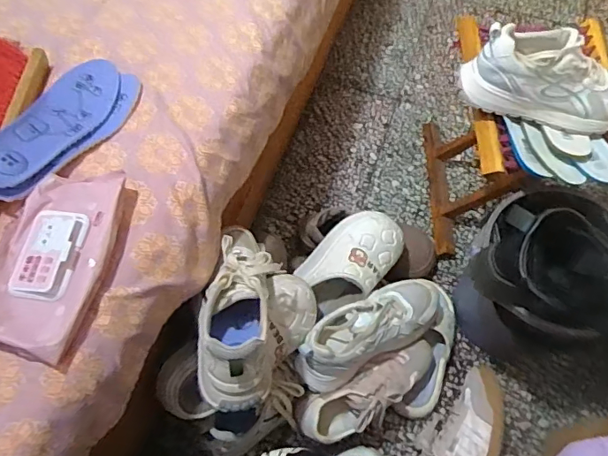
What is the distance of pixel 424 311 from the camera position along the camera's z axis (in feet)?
2.589

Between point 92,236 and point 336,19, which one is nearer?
point 92,236

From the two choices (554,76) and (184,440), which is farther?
(184,440)

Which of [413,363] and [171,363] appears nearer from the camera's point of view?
[171,363]

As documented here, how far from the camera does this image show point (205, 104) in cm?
64.8

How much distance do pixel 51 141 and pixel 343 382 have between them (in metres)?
0.542

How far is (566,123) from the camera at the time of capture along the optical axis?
71.7 centimetres

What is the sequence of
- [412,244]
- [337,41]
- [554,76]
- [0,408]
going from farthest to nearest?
1. [337,41]
2. [412,244]
3. [554,76]
4. [0,408]

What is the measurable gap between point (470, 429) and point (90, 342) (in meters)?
0.584

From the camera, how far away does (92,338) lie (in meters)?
0.515

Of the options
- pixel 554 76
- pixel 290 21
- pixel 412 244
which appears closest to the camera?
pixel 554 76

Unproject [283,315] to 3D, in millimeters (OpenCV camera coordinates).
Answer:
(-31, 129, 727)

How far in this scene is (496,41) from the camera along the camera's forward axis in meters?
0.673

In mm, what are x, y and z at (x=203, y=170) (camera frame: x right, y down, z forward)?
(-125, -72, 613)

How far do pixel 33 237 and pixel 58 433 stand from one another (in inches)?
8.11

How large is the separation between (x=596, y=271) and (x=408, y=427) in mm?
436

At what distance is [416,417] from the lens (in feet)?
2.727

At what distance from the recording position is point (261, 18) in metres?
0.730

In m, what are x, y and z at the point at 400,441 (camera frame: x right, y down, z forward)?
(0.165, 0.364, 0.837)

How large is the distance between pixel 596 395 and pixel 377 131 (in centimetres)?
66.7

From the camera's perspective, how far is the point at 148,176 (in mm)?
600

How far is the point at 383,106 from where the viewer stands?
1157mm

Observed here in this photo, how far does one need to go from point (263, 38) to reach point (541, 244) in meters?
0.470
